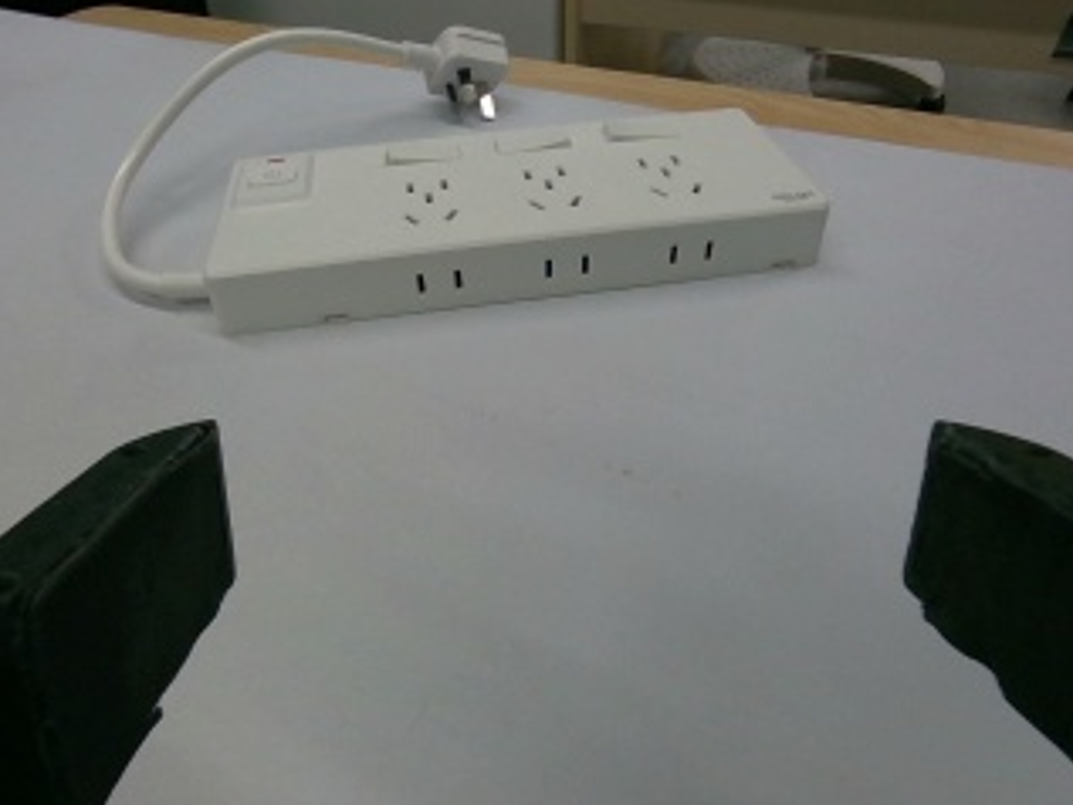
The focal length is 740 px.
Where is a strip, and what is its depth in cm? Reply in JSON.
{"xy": [512, 224], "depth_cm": 25.0}
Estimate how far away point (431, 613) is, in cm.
17.1
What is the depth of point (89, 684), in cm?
6.5
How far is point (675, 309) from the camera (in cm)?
25.0
